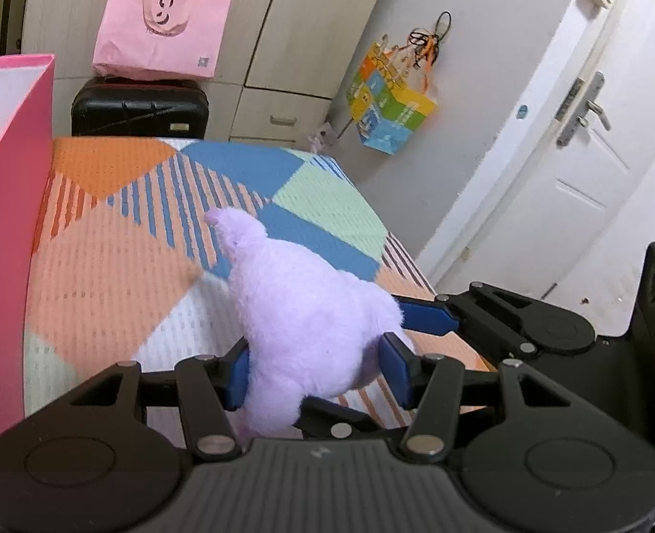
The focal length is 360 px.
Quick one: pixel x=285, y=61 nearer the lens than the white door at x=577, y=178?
no
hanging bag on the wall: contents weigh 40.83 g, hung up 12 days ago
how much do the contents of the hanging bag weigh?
40.83 g
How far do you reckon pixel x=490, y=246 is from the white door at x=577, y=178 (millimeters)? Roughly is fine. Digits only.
353
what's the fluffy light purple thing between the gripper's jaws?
it looks like a plush toy.
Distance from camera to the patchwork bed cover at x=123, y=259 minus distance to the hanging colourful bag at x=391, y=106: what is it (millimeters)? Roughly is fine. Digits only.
-563
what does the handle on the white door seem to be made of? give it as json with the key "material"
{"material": "metal"}
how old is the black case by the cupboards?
the photo can't tell me how old it is.
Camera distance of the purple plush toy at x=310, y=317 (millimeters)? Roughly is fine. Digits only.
138
